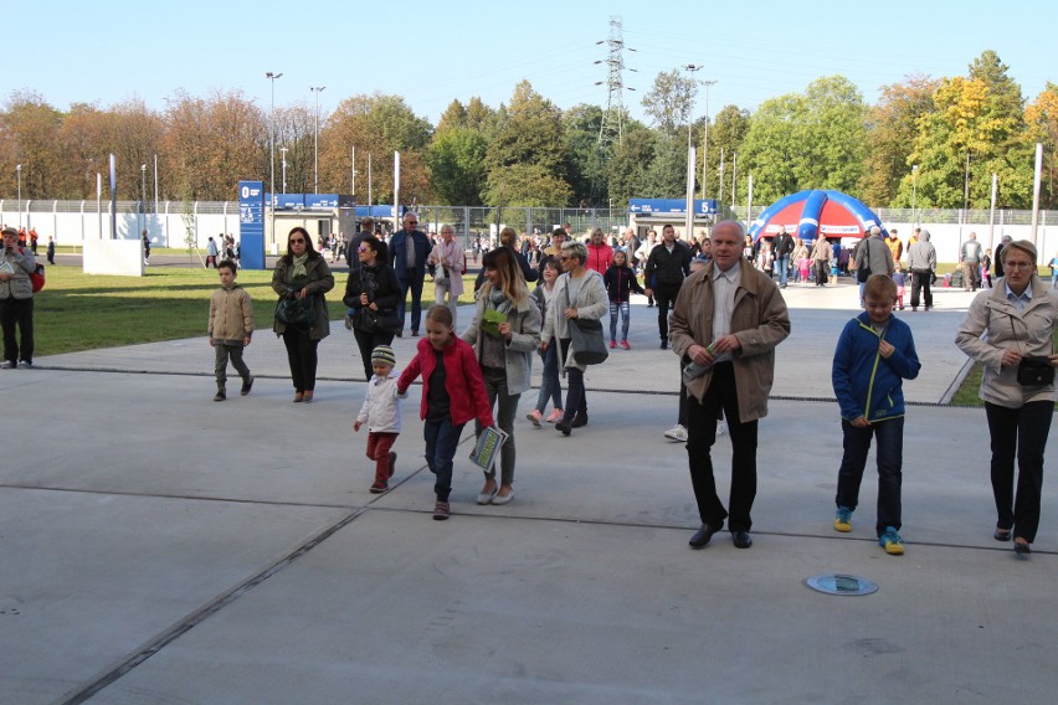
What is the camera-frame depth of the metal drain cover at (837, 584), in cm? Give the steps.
Opposite edges: (805, 584), (877, 585)
True span parallel to the image plane ≈ 35.4 cm
Span in the image = sqrt((877 - 805)^2 + (585 - 584)^2) = 72 px
Focal length ≈ 1130 px
Distance = focal length * true span / span in the image = 1130 * 35.4 / 72 = 555.6 cm
